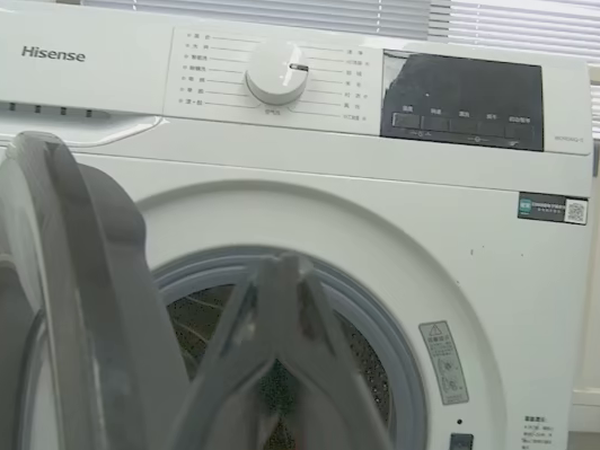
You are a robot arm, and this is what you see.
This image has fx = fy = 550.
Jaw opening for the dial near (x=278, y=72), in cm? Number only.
5.2
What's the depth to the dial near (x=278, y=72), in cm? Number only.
45.7
